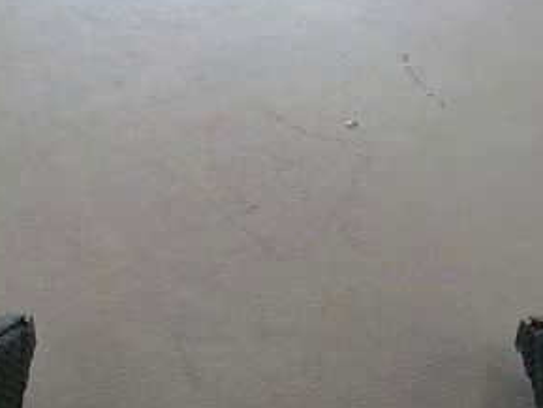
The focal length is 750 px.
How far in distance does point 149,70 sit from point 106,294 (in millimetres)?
67

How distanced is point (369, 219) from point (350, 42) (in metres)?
0.059

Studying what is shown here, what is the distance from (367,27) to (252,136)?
49mm

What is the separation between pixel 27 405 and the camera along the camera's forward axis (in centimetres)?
10.4

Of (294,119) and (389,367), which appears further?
(294,119)

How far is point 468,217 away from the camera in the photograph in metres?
0.133

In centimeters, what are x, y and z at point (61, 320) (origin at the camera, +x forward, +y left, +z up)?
(11.6, 3.4, -1.9)

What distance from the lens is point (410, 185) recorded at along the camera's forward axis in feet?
0.459

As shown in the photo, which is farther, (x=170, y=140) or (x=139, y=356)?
(x=170, y=140)

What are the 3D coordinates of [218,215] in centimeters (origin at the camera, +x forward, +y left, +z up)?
(13.4, 0.9, -0.2)

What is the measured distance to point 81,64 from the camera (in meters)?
0.172

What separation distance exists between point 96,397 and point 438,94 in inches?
3.80

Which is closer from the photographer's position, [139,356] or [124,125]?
[139,356]

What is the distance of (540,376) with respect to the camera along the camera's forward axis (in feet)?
0.312

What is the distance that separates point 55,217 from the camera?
135 millimetres

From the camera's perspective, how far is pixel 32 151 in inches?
5.88

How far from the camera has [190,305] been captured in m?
0.118

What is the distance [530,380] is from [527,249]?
0.106ft

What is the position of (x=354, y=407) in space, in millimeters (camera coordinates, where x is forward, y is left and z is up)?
(105, -12, -29)

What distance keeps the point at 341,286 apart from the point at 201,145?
4.5cm

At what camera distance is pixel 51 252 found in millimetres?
128
